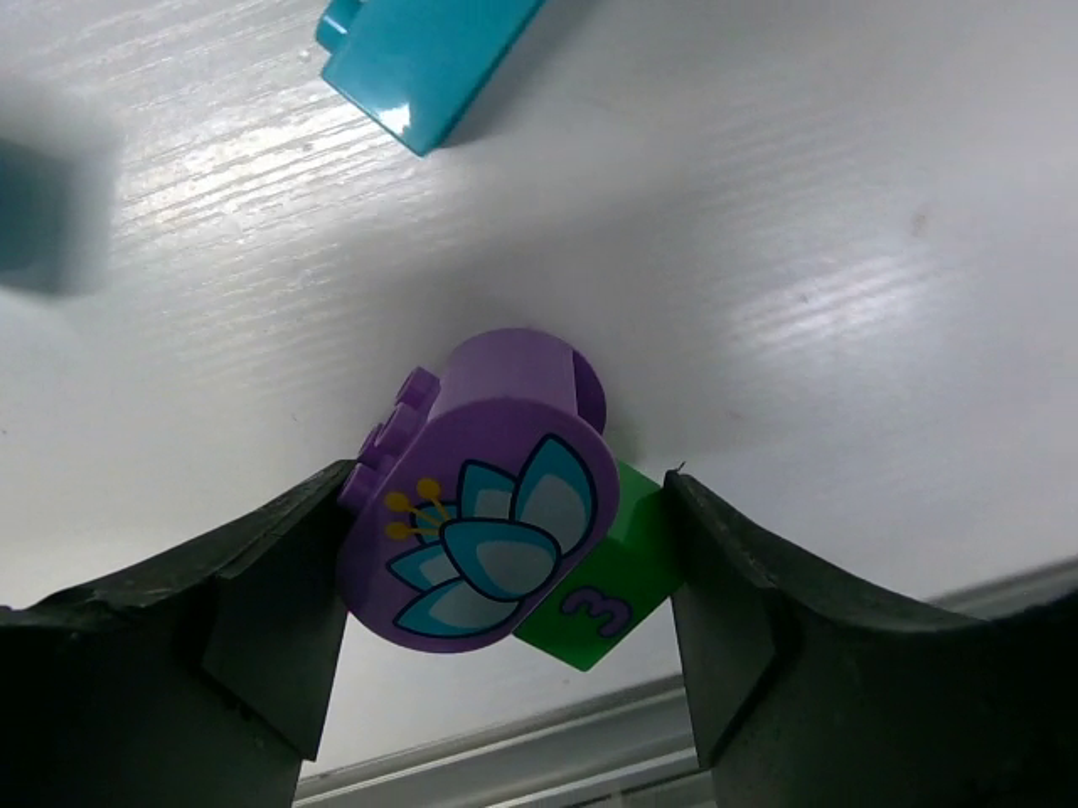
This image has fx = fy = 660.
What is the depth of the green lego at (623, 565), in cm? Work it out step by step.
Actual size: about 3.9 cm
Opposite edges: (564, 662), (661, 504)
Size in the image = sqrt((661 - 564)^2 + (662 - 504)^2) = 185 px
Distance from the camera = focal length * actual size / size in the image = 660 * 3.9 / 185 = 13.9 cm
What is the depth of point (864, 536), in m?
0.18
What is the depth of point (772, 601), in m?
0.08
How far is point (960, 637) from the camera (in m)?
0.04
